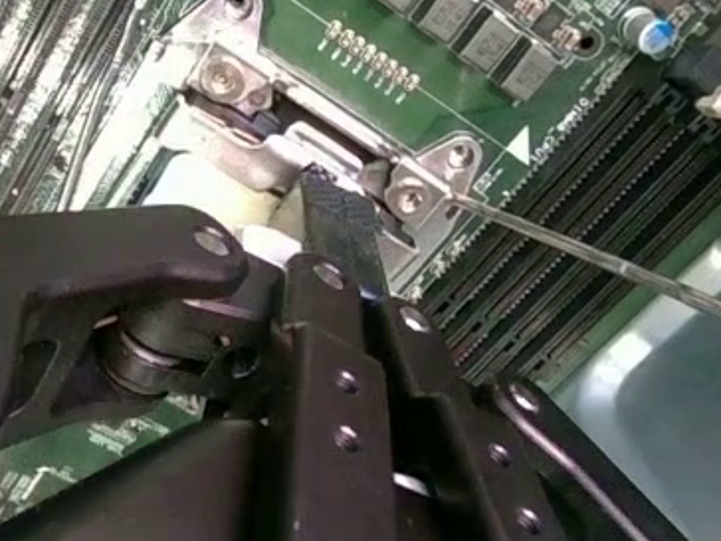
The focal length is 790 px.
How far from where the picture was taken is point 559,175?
6.68 inches

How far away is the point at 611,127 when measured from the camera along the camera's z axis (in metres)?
0.167

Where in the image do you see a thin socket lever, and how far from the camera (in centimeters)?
(648, 278), 12.4 centimeters

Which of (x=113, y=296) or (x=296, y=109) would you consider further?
(x=296, y=109)

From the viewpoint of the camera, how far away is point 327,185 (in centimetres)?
15.9

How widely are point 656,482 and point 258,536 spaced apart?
0.129m

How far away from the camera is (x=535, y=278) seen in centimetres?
18.6

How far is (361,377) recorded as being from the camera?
0.315 feet

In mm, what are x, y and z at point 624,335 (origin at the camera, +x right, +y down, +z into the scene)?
(64, 16, 200)

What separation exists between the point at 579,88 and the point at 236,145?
7.1cm

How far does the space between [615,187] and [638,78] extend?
0.075 feet

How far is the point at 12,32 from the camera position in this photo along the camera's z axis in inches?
5.66

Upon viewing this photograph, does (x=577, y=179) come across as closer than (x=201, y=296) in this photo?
No

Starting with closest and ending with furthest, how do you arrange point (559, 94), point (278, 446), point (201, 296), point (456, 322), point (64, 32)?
point (278, 446)
point (201, 296)
point (64, 32)
point (559, 94)
point (456, 322)

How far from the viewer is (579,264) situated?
18.4cm

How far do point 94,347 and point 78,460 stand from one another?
0.366 ft

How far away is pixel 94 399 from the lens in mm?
102

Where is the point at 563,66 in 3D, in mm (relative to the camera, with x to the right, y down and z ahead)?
(40, -41, 164)
